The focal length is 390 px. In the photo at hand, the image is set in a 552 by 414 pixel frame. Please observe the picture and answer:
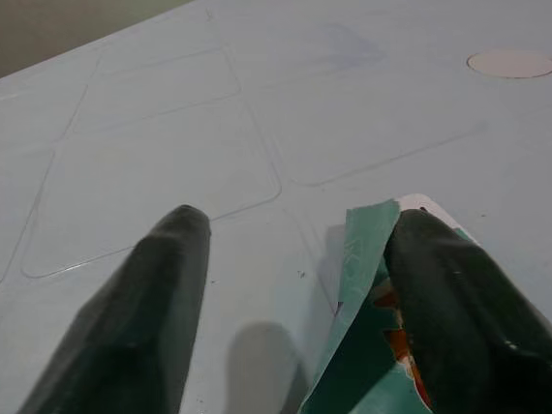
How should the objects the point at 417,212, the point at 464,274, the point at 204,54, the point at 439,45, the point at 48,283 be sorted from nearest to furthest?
the point at 464,274 → the point at 417,212 → the point at 48,283 → the point at 439,45 → the point at 204,54

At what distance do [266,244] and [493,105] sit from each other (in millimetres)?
148

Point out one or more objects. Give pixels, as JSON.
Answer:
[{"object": "teal wrapper", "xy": [369, 365]}]

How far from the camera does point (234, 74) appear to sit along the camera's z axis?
10.92 inches

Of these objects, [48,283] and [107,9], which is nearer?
[48,283]

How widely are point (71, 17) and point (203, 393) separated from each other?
42.36 inches

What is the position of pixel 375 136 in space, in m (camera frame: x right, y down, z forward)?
(0.049, -0.035, 0.196)

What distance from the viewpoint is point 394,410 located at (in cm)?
9.6

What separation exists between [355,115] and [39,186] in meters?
0.168

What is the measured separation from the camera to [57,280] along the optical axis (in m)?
0.143

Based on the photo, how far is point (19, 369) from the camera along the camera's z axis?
0.118m

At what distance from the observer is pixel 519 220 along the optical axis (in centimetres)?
14.3

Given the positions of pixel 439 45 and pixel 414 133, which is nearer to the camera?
pixel 414 133

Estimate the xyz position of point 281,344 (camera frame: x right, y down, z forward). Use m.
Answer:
(0.002, 0.040, 0.115)

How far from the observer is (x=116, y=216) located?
16.8 cm

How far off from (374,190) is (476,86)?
0.376ft

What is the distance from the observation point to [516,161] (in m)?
0.170

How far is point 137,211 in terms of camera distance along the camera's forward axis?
0.556 feet
